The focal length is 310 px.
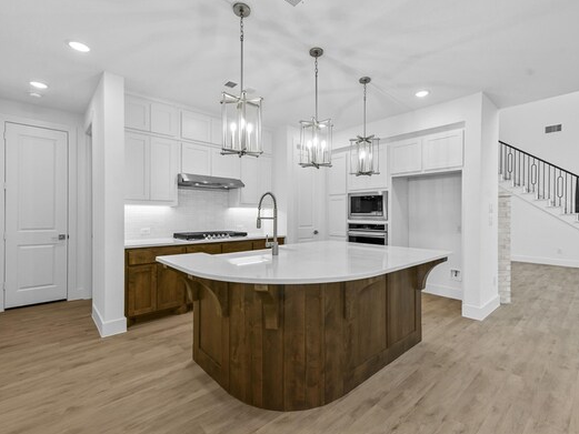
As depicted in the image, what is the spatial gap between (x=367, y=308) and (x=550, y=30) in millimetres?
2741

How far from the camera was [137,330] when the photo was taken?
351 centimetres

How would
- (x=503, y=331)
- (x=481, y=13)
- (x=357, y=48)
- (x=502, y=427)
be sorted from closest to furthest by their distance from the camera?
(x=502, y=427) → (x=481, y=13) → (x=357, y=48) → (x=503, y=331)

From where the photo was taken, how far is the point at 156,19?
2.46m

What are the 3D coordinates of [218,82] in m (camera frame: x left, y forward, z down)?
(0.82, 3.59, -1.56)

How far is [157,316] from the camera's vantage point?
12.8 ft

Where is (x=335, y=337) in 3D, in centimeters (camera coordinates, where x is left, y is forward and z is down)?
(-32, 211, 84)

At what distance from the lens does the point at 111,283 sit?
3.41m

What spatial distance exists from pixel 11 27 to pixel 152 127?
1.62 meters

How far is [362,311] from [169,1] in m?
2.70

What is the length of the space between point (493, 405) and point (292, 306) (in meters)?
1.54

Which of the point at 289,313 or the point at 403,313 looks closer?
the point at 289,313

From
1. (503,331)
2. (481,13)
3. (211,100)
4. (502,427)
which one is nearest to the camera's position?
(502,427)

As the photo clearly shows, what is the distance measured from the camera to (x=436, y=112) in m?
4.18

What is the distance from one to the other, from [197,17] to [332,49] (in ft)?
3.89

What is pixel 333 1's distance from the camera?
7.12 feet

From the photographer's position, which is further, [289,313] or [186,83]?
[186,83]

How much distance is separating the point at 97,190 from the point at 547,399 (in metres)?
4.66

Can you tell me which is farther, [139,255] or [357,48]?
[139,255]

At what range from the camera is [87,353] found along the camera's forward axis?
295 centimetres

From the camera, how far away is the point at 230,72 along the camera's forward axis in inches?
132

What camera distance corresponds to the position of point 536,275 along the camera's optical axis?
6205 mm

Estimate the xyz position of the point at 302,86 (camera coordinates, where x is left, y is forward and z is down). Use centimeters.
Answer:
(-17, 367, -157)
